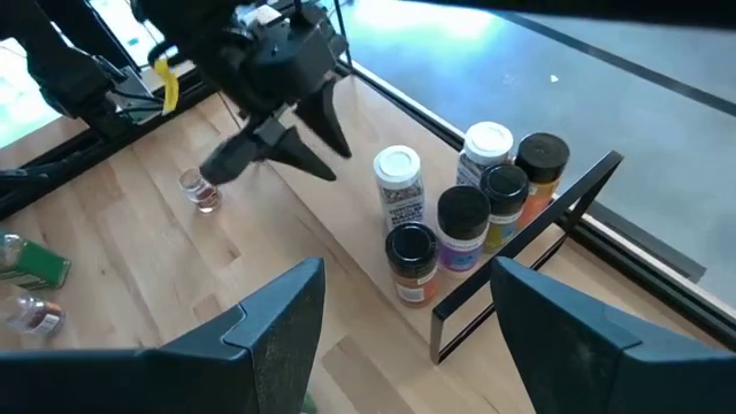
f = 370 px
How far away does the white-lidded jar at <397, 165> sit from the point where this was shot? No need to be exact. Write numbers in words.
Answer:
twelve inches
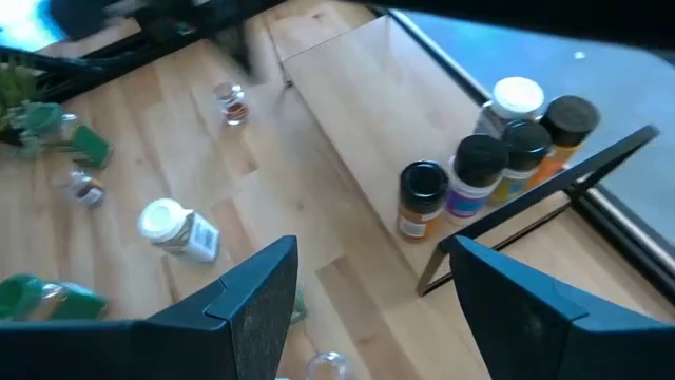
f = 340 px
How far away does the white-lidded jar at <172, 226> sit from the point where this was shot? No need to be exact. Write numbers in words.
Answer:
fourteen inches
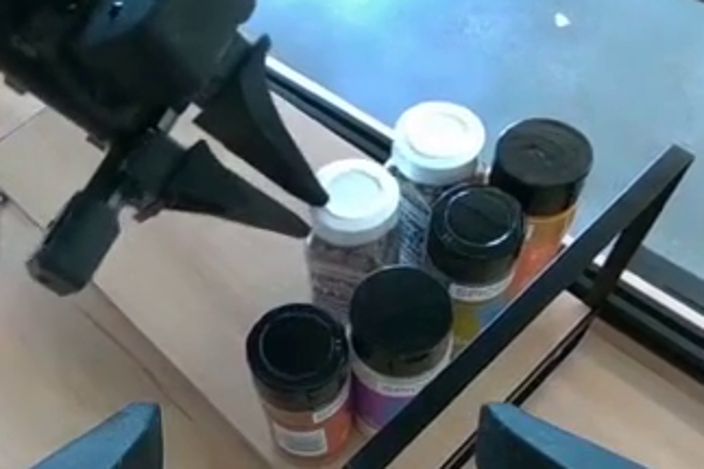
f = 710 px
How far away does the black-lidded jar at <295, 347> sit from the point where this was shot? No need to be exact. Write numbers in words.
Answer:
twelve inches
